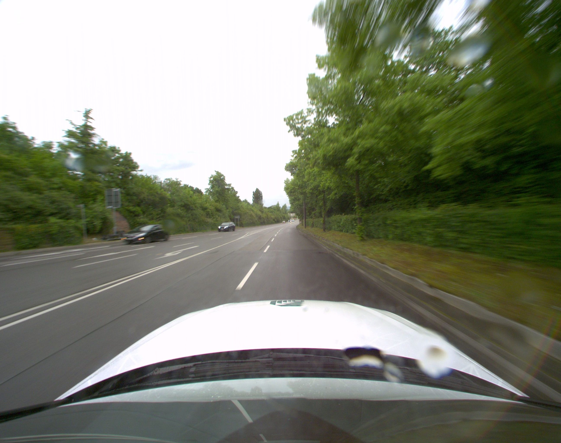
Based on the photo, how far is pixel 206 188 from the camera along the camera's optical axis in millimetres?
49014

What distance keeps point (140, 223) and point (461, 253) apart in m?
26.7

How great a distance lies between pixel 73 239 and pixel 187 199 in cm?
1988

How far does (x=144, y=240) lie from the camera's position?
53.0 ft

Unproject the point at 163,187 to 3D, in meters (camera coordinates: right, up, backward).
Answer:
(-17.47, 4.64, -30.27)

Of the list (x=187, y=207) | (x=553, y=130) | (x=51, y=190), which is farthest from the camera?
(x=187, y=207)

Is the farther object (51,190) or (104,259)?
(51,190)

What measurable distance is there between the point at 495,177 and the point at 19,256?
2286cm

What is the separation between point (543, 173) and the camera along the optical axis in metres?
6.97

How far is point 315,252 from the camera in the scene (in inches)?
408

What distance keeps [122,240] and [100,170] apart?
25.4ft

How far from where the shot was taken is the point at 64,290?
5081 millimetres

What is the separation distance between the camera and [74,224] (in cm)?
1483

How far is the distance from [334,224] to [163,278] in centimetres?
1423

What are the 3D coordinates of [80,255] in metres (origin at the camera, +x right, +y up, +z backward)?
(-10.63, -1.82, -10.96)

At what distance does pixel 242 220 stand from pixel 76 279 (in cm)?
5230

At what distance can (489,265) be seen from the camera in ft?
13.5

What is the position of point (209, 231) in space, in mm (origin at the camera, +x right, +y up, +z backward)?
(-12360, -1827, -34694)

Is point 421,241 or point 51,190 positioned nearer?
point 421,241

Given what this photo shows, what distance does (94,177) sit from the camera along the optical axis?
19058mm

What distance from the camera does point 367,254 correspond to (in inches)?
286

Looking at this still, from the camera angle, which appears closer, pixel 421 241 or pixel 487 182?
pixel 421 241

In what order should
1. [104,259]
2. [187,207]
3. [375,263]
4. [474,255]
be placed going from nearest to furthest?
1. [474,255]
2. [375,263]
3. [104,259]
4. [187,207]
